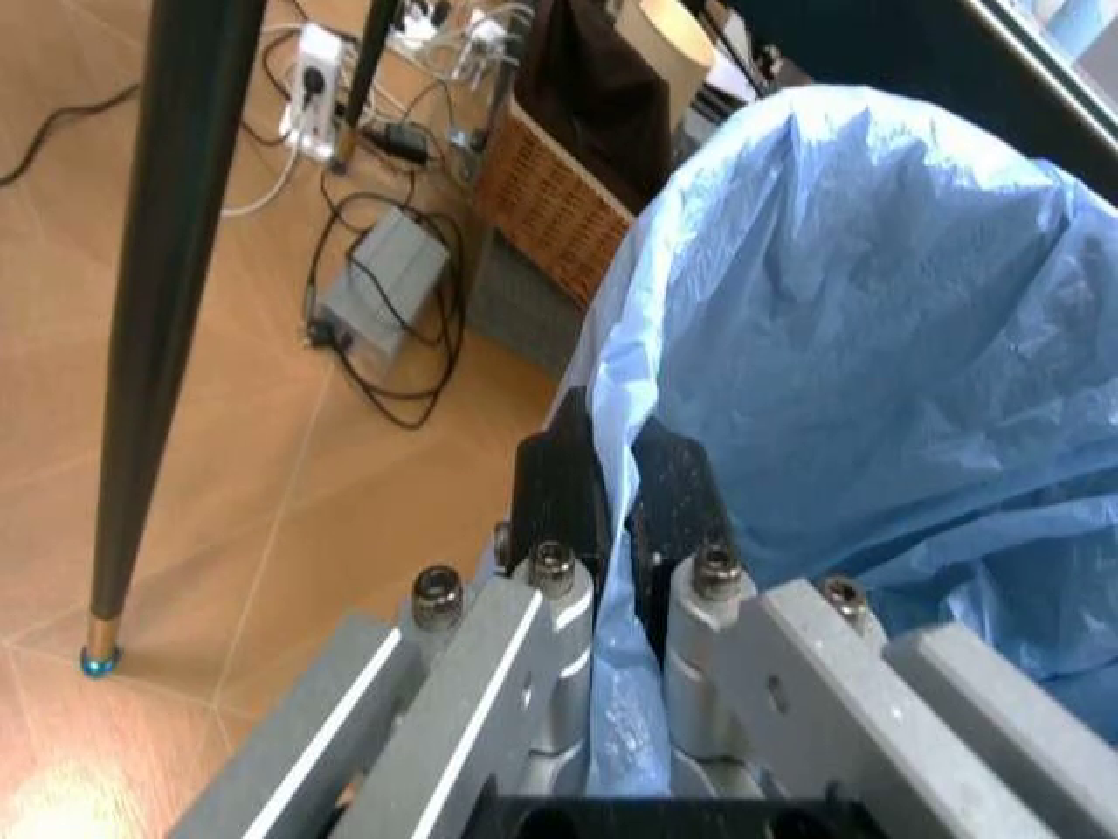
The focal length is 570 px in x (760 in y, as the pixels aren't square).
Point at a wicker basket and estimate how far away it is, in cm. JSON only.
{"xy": [537, 193], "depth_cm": 102.1}
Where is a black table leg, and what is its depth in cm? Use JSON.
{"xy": [200, 39], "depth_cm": 28.8}
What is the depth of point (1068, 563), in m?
0.19
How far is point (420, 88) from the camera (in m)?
1.40
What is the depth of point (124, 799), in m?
0.59
